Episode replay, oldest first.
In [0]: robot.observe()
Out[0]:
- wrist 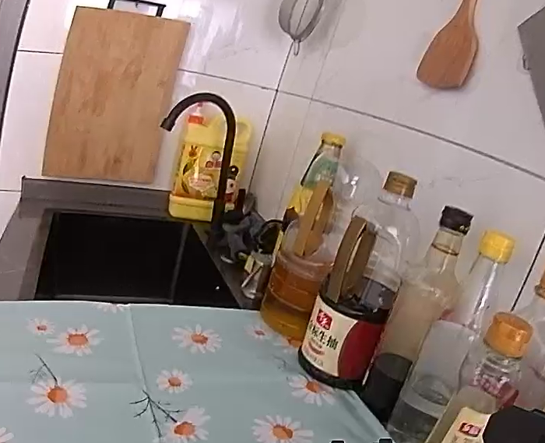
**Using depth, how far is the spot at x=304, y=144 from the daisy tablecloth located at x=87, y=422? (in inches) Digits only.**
26.0

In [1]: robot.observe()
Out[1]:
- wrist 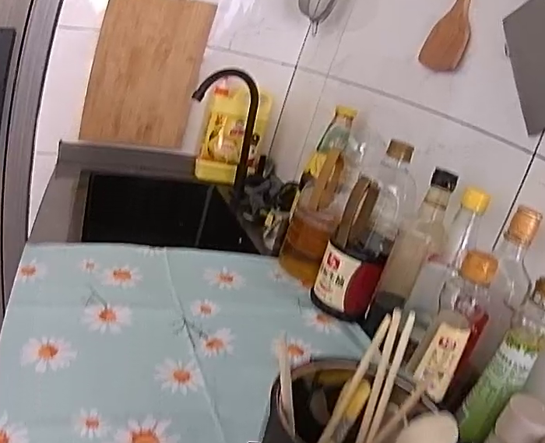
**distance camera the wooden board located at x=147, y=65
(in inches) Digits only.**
41.8

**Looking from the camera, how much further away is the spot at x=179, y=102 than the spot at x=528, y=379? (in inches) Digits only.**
26.5

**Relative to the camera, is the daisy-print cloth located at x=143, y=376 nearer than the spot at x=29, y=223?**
Yes.

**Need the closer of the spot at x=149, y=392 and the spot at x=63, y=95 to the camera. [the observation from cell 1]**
spot at x=149, y=392

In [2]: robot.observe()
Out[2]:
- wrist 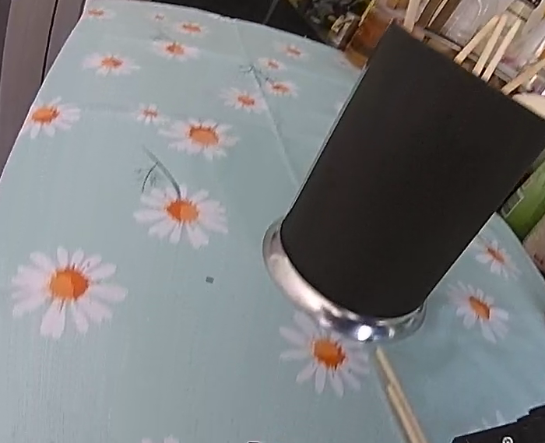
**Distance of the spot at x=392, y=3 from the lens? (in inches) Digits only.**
26.9

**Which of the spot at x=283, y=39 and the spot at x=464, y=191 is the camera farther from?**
spot at x=283, y=39

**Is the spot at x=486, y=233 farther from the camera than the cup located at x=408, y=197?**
Yes.

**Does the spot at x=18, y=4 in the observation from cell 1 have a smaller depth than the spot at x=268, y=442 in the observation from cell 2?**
No.

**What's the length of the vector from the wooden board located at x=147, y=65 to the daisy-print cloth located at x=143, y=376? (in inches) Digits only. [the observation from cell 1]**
32.0

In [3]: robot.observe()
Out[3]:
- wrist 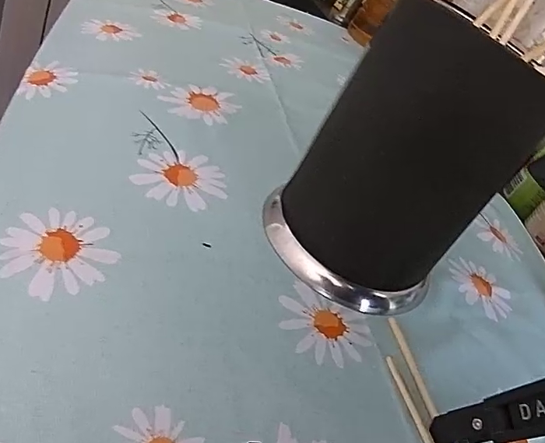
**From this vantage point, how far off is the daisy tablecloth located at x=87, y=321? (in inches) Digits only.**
8.0

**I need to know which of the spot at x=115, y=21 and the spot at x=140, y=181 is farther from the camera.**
spot at x=115, y=21

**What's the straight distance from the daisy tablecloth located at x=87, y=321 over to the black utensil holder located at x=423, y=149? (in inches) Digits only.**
6.8

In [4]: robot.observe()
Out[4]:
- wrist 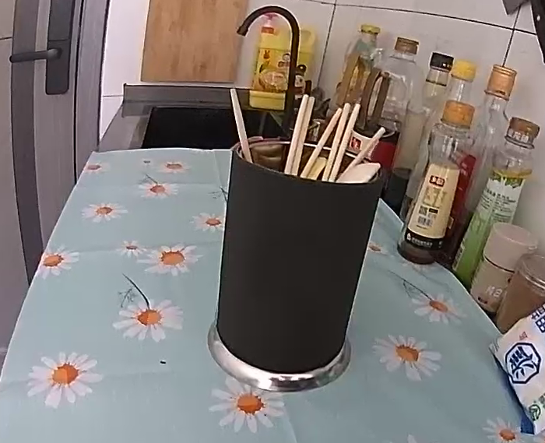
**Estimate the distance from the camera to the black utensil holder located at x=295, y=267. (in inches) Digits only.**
12.4

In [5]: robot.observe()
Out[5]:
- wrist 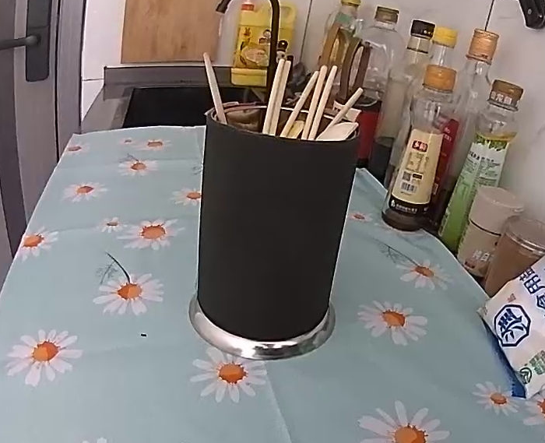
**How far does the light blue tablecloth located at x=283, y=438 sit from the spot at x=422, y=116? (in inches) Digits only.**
15.1

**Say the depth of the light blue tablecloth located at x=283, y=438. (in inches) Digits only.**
11.1

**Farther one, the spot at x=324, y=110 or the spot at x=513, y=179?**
spot at x=513, y=179

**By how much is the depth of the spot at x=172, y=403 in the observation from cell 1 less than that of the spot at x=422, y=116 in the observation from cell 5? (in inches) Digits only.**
3.4

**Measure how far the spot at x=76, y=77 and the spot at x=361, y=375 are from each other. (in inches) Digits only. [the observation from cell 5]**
46.9

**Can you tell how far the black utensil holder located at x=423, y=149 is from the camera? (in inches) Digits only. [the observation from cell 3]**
8.6

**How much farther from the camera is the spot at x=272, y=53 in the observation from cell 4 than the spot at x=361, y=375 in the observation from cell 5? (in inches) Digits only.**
35.1

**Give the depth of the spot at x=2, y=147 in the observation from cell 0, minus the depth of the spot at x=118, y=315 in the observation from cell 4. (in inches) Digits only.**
20.5

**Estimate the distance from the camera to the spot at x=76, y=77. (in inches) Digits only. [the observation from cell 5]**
47.8

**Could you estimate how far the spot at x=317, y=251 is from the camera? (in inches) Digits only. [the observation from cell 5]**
13.0

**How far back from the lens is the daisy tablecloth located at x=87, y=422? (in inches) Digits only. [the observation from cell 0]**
15.6

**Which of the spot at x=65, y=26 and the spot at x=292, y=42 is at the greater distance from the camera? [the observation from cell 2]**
spot at x=65, y=26

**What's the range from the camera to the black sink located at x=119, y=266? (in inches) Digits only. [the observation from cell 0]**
40.0

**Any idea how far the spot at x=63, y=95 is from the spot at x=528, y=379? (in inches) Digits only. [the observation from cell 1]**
43.0

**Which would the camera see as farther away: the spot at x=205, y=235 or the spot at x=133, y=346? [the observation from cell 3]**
spot at x=205, y=235

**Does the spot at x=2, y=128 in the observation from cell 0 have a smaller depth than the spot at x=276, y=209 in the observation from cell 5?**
No.

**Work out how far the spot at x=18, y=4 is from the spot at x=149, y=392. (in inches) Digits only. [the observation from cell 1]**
38.3

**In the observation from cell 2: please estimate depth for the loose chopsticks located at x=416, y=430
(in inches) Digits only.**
9.2

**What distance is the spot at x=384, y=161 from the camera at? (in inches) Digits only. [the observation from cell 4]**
28.5

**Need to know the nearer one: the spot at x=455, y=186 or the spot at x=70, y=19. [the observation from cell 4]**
spot at x=455, y=186

